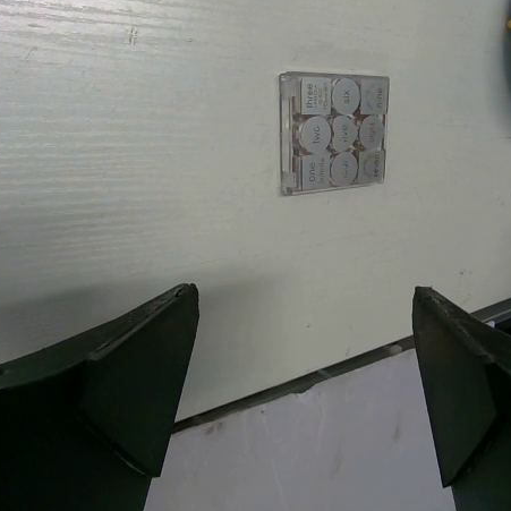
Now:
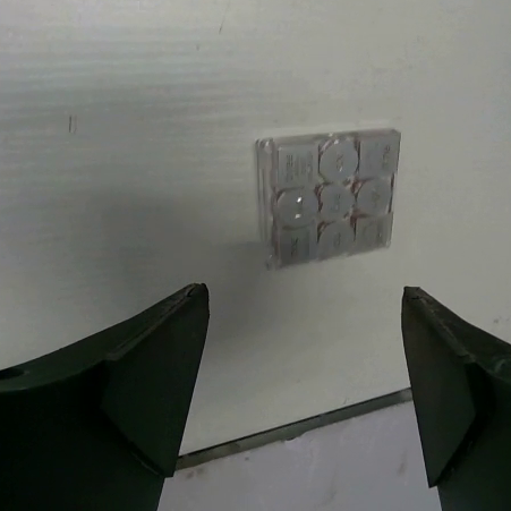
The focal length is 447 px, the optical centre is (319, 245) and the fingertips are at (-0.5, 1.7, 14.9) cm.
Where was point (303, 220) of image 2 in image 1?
[319, 146]
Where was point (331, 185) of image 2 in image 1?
[340, 117]
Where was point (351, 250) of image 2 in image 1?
[355, 181]
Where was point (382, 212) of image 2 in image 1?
[377, 148]
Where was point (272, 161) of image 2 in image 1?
[296, 89]
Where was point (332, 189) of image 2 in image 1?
[341, 121]
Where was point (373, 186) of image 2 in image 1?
[370, 122]
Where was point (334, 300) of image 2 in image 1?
[340, 236]
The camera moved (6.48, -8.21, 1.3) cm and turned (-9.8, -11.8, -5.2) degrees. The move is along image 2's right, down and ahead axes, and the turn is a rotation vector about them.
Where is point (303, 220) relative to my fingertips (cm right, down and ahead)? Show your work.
Same point in image 1: (319, 146)
Lens distortion: small
Without the rotation = (319, 146) rotated by (9.8, 11.8, 5.2) degrees = (429, 63)
Disparity in y = 63 - 220 = -157 px
Pixels from centre = 63 - 245 = -182 px
Depth = (focal length × move down - pixels from centre × move ahead) / disparity = (447 × (-8.21) - (-182) × 1.3) / (-157) = (-3669.87 - (-236.6)) / (-157) = -3433.27 / (-157) = 21.9 cm
Right of the camera = (x - centre x) × depth / focal length = (303 - 319) × 21.9 / 447 = -0.8 cm
Down from the camera = (y - centre y) × depth / focal length = (220 - 245) × 21.9 / 447 = -1.2 cm
Offset = (right, down, depth) - fingertips = (-0.8, -1.2, 21.9) - (-0.5, 1.7, 14.9) = (-0.3, -2.9, 7.0) cm
If I closed now, would that point be between the fingertips? no
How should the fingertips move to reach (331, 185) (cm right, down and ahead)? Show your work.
Same point in image 1: (340, 117)
Lens distortion: small
Without the rotation = (340, 117) rotated by (9.8, 11.8, 5.2) degrees = (456, 30)
Disparity in y = 30 - 185 = -155 px
Pixels from centre = 30 - 245 = -215 px
Depth = (focal length × move down - pixels from centre × move ahead) / disparity = (447 × (-8.21) - (-215) × 1.3) / (-155) = (-3669.87 - (-279.5)) / (-155) = -3390.37 / (-155) = 21.9 cm
Right of the camera = (x - centre x) × depth / focal length = (331 - 319) × 21.9 / 447 = 0.6 cm
Down from the camera = (y - centre y) × depth / focal length = (185 - 245) × 21.9 / 447 = -2.9 cm
Offset = (right, down, depth) - fingertips = (0.6, -2.9, 21.9) - (-0.5, 1.7, 14.9) = (1.1, -4.6, 7.0) cm
If I closed now, would that point be between the fingertips? no
